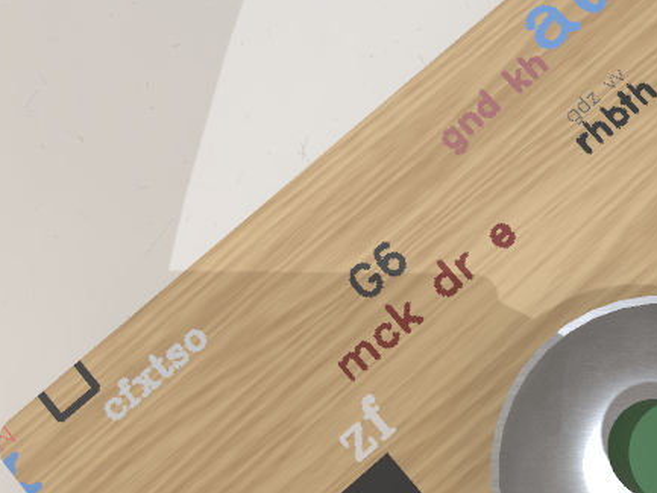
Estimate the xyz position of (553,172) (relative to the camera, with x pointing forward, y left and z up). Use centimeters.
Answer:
(46.0, -9.7, 3.2)

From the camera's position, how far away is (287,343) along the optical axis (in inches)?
18.05

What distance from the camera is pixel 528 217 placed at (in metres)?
0.46

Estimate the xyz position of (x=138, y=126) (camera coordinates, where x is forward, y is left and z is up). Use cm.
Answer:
(47.7, 8.4, 5.3)

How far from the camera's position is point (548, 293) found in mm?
453

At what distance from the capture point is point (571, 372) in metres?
0.43

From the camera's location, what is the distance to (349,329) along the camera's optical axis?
45.7 cm

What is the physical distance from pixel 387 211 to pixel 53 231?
0.15 m

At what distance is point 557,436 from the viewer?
17.26 inches

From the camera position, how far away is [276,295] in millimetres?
462

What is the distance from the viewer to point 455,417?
44.9 cm

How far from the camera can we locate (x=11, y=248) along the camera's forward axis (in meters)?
0.47

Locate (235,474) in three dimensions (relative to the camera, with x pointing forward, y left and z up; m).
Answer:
(0.453, 0.039, -0.095)
